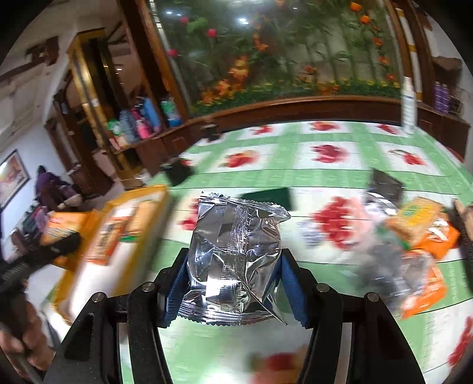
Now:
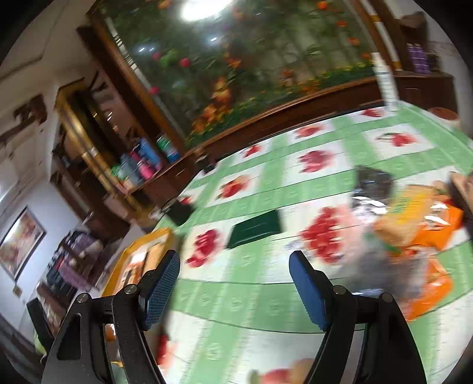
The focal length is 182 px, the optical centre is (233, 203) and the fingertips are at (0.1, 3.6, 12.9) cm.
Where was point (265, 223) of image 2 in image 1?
[275, 198]
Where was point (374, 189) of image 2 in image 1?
[386, 191]
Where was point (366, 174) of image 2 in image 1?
[380, 176]
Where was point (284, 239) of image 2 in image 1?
[295, 217]
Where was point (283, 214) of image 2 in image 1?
[294, 193]
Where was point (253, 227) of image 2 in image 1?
[262, 199]
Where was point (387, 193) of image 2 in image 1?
[396, 199]
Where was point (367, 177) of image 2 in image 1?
[381, 179]
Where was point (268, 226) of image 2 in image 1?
[278, 201]
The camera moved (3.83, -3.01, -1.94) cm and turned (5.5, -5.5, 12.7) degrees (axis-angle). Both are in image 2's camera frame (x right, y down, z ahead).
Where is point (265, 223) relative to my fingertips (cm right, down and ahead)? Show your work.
Match in image 1: (275, 198)
Lens distortion: small
Corrected for the turn = (275, 198) rotated by (-5.5, 5.5, -12.7) degrees = (293, 204)
Shift in x = 293 − 265 = 28 px
Pixels from centre = 293 − 233 = 60 px
Depth = (focal length × move right − pixels from centre × move ahead) ÷ shift = (182 × 3.83 − 60 × (-1.94)) ÷ 28 = (697.06 − (-116.4)) ÷ 28 = 813.46 ÷ 28 = 29.1 cm
Right of the camera = (x − centre x) × depth ÷ focal length = (265 − 233) × 29.1 ÷ 182 = 5.1 cm
Down from the camera = (y − centre y) × depth ÷ focal length = (223 − 203) × 29.1 ÷ 182 = 3.2 cm
Offset = (right, down, depth) − fingertips = (5.1, 3.2, 29.1) − (0.1, 3.6, 12.9) = (5.0, -0.4, 16.2) cm
Would the fingertips close on that exact spot? no
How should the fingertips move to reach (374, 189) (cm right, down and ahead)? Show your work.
Match in image 1: (386, 191)
Lens distortion: too large to triangulate
Estimated depth ≈ 18.3 cm
Right of the camera ≈ 18.2 cm
Down from the camera ≈ -1.8 cm
Offset = (right, down, depth) − fingertips = (18.2, -1.8, 18.3) − (0.1, 3.6, 12.9) = (18.1, -5.4, 5.4) cm
Would the fingertips close on that exact spot? no
